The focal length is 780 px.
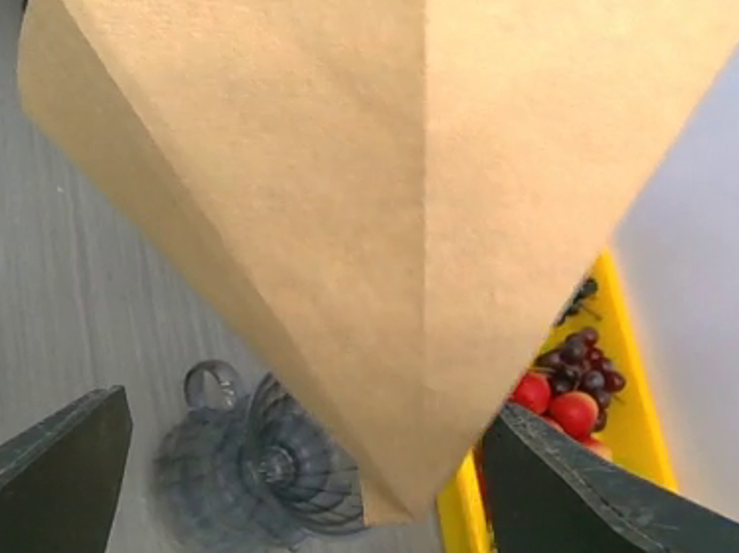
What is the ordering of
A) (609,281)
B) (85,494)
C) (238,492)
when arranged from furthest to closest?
(609,281)
(238,492)
(85,494)

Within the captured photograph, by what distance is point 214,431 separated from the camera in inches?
18.74

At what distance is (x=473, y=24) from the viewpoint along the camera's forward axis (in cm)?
13.0

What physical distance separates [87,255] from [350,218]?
0.485 meters

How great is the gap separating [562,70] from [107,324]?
481mm

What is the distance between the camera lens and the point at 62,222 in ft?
1.854

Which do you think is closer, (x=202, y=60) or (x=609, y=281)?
(x=202, y=60)

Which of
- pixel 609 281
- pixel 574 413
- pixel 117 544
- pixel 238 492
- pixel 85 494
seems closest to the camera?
pixel 85 494

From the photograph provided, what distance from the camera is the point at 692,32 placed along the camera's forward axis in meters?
0.141

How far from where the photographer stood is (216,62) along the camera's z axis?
0.124 m

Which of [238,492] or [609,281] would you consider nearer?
[238,492]

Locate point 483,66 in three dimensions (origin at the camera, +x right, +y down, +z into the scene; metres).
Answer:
(0.018, -0.034, 0.130)

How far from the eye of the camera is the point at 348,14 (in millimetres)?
127

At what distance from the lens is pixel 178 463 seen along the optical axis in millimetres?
502

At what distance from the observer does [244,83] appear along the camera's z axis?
0.124 meters

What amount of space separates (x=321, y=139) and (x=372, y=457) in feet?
0.181

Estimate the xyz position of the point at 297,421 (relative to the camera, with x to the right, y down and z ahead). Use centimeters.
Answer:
(-4.5, 8.9, 47.0)

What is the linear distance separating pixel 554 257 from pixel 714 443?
2.140 feet

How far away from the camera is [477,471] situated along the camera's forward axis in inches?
24.15

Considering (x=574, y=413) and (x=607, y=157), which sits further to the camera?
(x=574, y=413)

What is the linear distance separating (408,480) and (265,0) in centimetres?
8.4

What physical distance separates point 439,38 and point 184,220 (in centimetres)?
5.1

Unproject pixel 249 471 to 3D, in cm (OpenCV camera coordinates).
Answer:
(-7.1, 11.5, 45.0)
